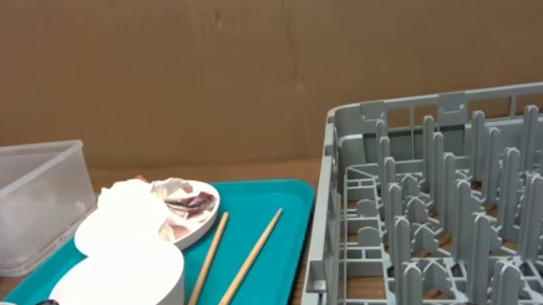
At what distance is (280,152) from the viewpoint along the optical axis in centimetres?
66.6

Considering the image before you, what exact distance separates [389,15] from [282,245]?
33.1cm

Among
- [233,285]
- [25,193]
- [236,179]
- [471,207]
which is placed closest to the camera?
[471,207]

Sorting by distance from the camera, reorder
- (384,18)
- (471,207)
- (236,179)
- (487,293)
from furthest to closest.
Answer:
1. (236,179)
2. (384,18)
3. (471,207)
4. (487,293)

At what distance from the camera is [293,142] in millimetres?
652

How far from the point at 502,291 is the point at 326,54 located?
1.369ft

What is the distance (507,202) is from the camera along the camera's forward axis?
14.74 inches

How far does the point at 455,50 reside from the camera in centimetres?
53.9

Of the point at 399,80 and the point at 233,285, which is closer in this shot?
the point at 233,285

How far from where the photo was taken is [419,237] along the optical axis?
1.229ft

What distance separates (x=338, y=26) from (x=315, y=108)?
0.400 feet

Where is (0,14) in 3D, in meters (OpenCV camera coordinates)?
(-0.476, -0.243, 0.701)

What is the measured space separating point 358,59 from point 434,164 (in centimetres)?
20.8

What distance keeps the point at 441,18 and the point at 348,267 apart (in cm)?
34.8

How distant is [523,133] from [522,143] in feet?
0.038

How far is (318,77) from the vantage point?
599 mm

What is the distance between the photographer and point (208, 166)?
2.310 ft

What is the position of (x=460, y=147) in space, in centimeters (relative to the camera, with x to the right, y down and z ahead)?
(23.8, -0.6, 52.0)

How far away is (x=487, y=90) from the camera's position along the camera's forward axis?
49.7cm

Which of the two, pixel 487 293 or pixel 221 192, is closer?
pixel 487 293

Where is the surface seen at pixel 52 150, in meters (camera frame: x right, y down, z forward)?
(-0.333, -0.004, 0.601)

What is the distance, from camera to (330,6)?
0.555 metres
